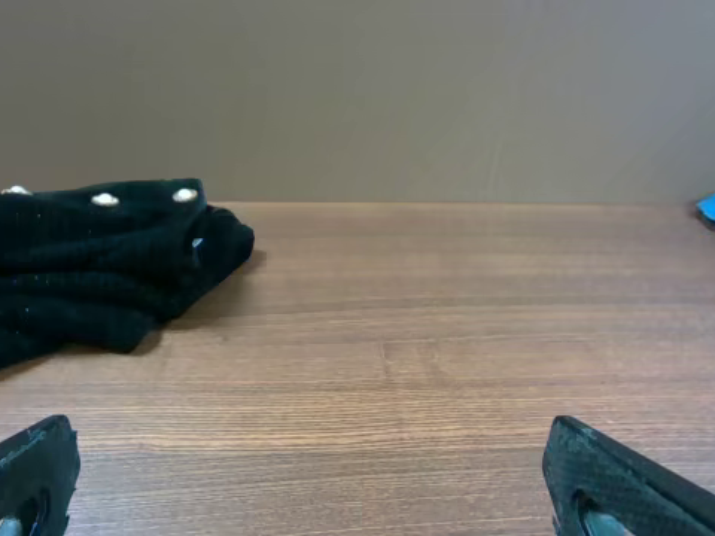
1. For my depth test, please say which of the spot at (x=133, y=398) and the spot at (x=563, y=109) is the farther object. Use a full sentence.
In this photo, of the spot at (x=133, y=398) and the spot at (x=563, y=109), the more distant one is the spot at (x=563, y=109).
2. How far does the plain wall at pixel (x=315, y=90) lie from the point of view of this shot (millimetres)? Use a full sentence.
The plain wall at pixel (x=315, y=90) appears at a camera distance of 548 mm.
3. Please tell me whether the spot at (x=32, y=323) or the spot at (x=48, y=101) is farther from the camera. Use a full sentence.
Between the spot at (x=32, y=323) and the spot at (x=48, y=101), the greater distance from the camera belongs to the spot at (x=48, y=101).
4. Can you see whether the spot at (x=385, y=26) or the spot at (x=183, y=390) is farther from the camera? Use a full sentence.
Of the spot at (x=385, y=26) and the spot at (x=183, y=390), the more distant from the viewpoint is the spot at (x=385, y=26).
